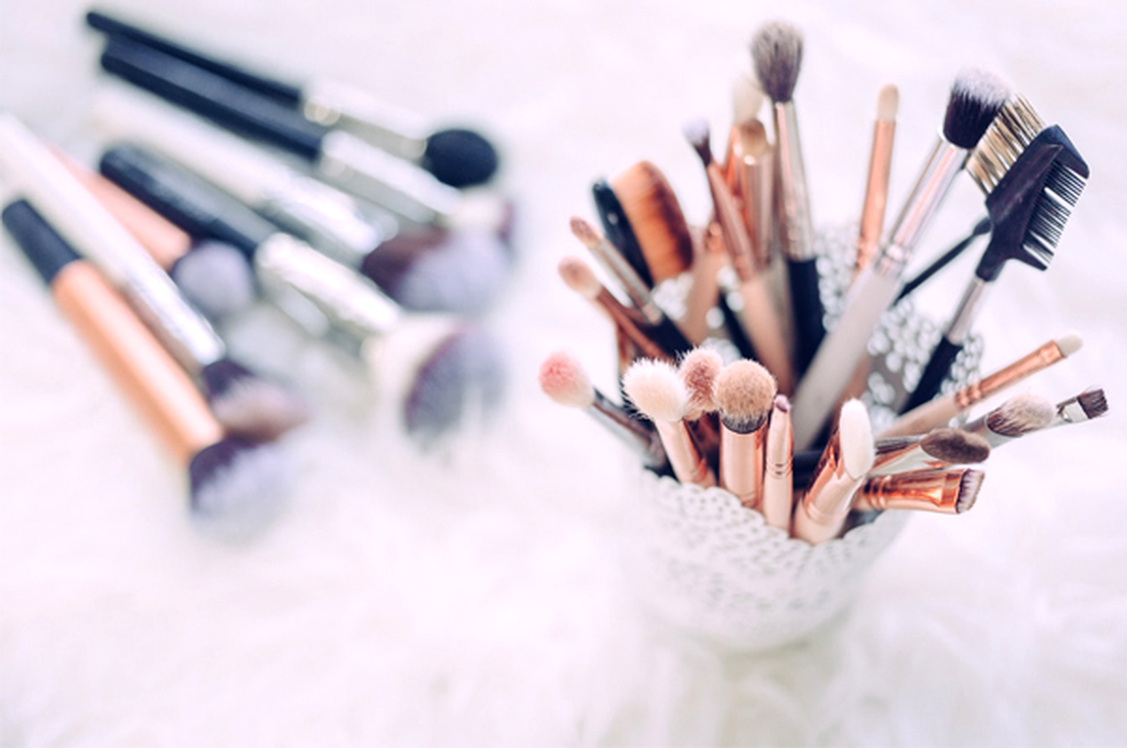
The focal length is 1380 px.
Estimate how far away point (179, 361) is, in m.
0.481
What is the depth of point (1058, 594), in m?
0.422
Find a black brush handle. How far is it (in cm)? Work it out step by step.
Location: (213, 98)
Edges: (106, 49), (320, 145)
Size in the image = sqrt((320 - 106)**2 + (145 - 49)**2) = 235 px
Physical size ~ 9.5 cm
Distance = focal length * physical size / size in the image = 1380 * 9.5 / 235 = 55.8 cm
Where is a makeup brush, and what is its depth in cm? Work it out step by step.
Location: (342, 113)
Edges: (87, 15), (496, 170)
Size in the image = sqrt((496 - 87)**2 + (170 - 15)**2) = 437 px
Physical size ~ 17.2 cm
Distance = focal length * physical size / size in the image = 1380 * 17.2 / 437 = 54.3 cm
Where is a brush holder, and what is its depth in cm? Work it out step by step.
Location: (735, 540)
Edges: (690, 630), (915, 314)
Size in the image = sqrt((915 - 690)**2 + (630 - 314)**2) = 388 px
Physical size ~ 10.6 cm
Distance = focal length * physical size / size in the image = 1380 * 10.6 / 388 = 37.7 cm
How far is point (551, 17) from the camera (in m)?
0.554
